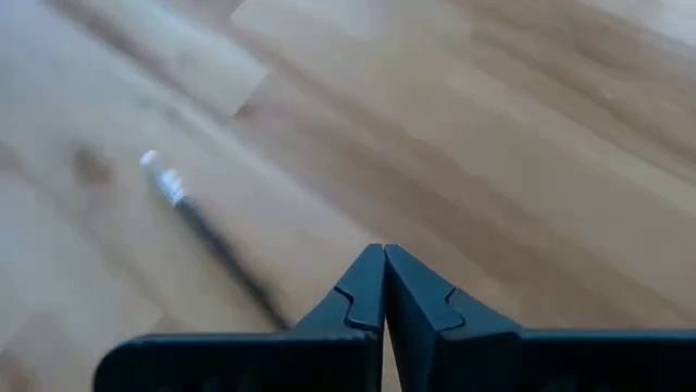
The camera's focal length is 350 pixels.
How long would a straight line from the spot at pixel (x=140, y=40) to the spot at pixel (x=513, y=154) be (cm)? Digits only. 24.4
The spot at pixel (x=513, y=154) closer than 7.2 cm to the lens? No
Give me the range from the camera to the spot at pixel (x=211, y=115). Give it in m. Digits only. 0.209
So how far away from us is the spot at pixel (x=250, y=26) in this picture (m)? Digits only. 0.222
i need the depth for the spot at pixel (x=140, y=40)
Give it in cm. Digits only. 23.4
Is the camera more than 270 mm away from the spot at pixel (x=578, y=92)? No
